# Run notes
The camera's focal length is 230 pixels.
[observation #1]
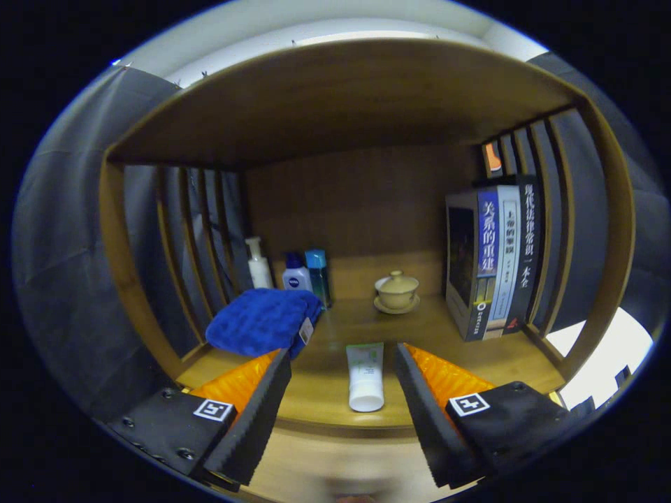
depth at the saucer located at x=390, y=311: 459 millimeters
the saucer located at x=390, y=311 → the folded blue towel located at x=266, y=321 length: 253 millimeters
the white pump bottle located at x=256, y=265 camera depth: 554 millimeters
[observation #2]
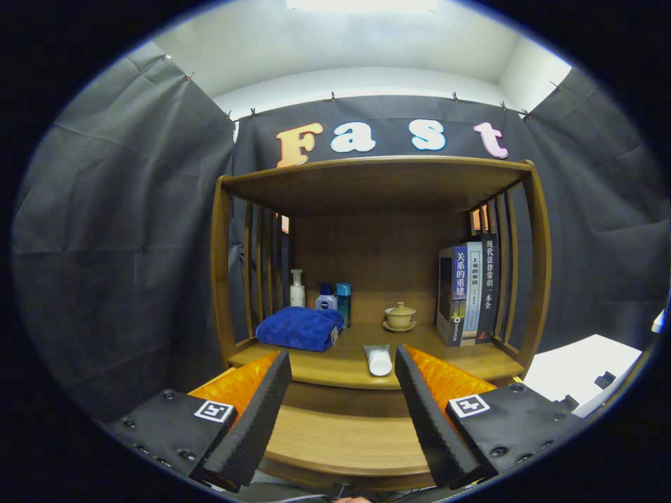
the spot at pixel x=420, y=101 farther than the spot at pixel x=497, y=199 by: 722 millimeters
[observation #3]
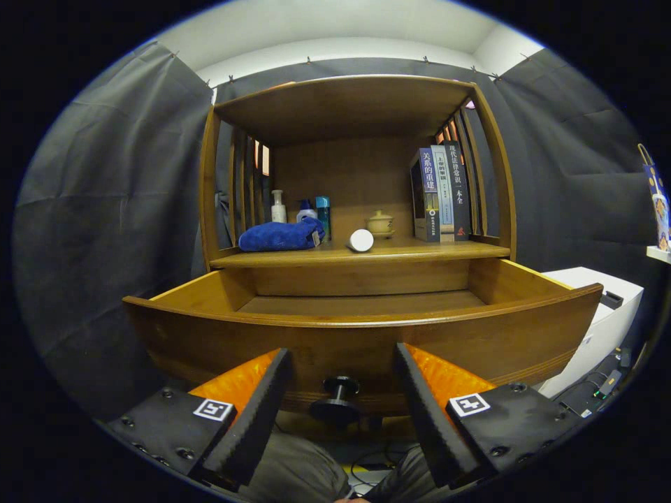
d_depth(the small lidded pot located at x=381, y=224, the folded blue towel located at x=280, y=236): 123 millimeters
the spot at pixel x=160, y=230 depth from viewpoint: 810 millimeters
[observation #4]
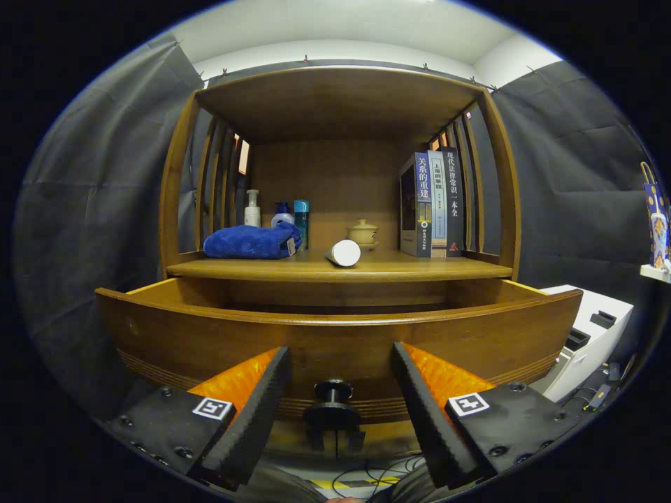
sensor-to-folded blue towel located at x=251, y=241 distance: 447 millimeters
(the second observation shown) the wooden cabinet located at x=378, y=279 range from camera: 730 millimeters
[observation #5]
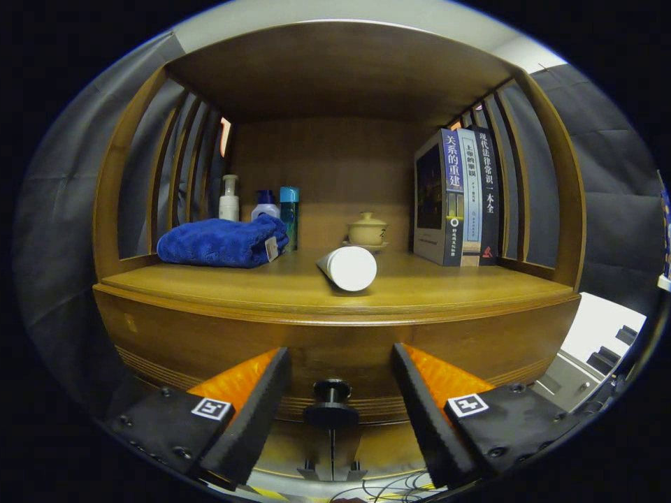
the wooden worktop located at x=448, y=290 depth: 201 millimeters
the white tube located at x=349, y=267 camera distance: 194 millimeters
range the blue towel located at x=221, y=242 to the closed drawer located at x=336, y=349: 240 millimeters
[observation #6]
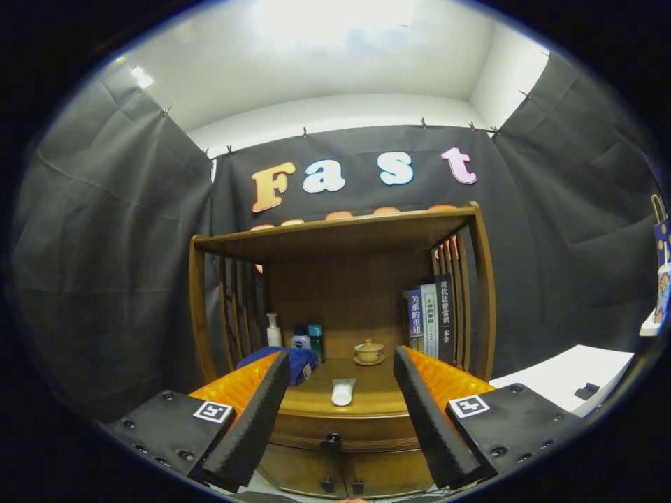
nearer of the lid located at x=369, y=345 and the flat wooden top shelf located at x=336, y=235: the flat wooden top shelf
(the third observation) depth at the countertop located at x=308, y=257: 420 millimeters
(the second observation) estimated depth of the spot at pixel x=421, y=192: 491 millimeters
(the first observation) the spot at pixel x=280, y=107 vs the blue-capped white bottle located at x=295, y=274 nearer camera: the spot at pixel x=280, y=107
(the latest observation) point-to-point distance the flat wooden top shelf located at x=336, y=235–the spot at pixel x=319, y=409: 436 millimeters
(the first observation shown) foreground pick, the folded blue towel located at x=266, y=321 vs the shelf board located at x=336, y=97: the shelf board
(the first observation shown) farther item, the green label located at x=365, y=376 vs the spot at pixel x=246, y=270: the spot at pixel x=246, y=270
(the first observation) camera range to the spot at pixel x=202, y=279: 402 millimeters
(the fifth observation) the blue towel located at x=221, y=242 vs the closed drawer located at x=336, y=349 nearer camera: the closed drawer
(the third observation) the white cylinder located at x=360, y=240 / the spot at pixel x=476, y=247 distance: 233 millimeters
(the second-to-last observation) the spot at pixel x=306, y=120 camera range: 528 millimeters
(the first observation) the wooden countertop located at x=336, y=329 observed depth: 436 millimeters
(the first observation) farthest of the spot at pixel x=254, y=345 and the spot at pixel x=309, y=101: the spot at pixel x=254, y=345
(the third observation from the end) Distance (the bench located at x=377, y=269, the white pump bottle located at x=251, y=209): 499 millimeters
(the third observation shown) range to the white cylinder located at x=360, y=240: 424 millimeters
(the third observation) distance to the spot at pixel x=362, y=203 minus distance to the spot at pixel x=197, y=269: -267 millimeters
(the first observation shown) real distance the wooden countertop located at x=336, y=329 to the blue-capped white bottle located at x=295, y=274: 176 millimeters
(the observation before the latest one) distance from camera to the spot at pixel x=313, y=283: 234 millimeters
